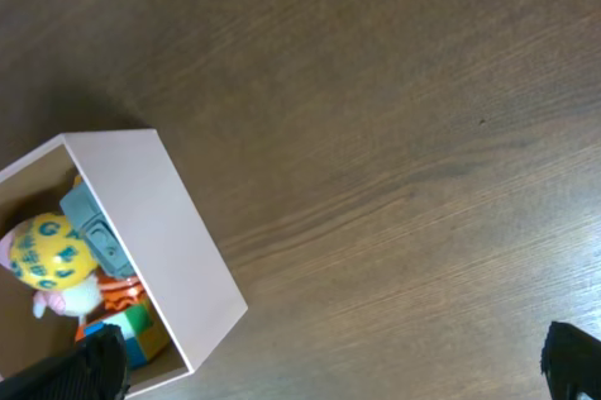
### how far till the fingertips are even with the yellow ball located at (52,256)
197 mm from the fingertips.

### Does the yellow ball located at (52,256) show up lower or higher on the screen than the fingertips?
In the photo, the yellow ball located at (52,256) appears higher than the fingertips.

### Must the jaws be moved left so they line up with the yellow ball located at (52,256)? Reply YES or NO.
YES

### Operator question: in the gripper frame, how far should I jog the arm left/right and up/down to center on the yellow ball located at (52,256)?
Go 214 mm to the left and 102 mm down.

